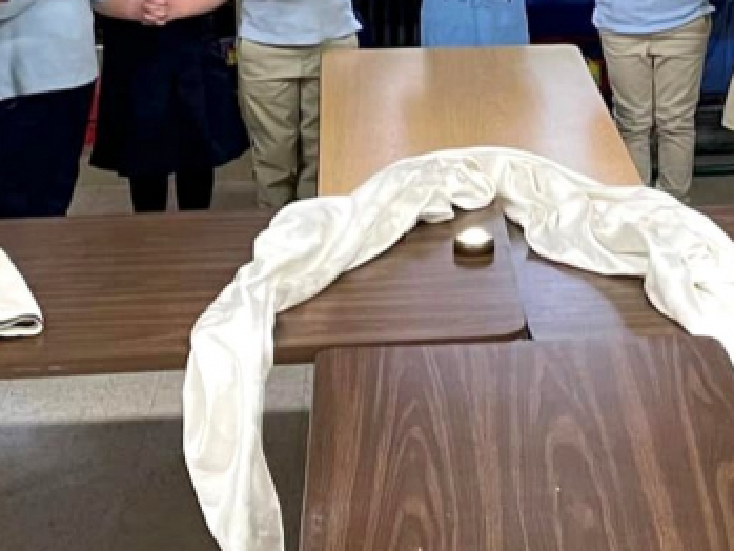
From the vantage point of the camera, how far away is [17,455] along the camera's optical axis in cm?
415

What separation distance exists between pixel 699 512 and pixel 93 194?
386 centimetres

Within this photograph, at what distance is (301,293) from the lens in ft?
9.94

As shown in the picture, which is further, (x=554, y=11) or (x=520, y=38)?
(x=554, y=11)

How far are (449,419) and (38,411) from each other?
76.7 inches

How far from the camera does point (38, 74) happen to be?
4390 millimetres

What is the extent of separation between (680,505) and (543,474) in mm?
166

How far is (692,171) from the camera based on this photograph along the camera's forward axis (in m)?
5.58

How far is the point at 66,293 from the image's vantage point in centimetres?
313

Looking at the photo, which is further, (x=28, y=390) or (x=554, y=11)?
(x=554, y=11)

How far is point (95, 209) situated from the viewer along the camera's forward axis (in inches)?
228

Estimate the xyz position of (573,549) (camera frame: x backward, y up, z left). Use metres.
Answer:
(-2.20, -0.28, -0.21)

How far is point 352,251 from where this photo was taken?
316cm

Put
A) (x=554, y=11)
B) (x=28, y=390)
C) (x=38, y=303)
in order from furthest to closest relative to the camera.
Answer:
(x=554, y=11)
(x=28, y=390)
(x=38, y=303)

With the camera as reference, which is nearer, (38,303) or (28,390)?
(38,303)

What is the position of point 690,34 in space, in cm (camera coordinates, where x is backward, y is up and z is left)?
(-487, 54, -73)

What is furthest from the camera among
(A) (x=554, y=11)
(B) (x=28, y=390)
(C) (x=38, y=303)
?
(A) (x=554, y=11)

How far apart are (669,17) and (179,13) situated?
3.55ft

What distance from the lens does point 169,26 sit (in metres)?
4.75

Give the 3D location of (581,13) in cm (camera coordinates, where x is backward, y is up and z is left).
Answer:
(-635, 76, -63)

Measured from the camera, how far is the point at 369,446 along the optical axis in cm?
248

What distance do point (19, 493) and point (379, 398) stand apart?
1504 millimetres

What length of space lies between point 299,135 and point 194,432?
215 centimetres
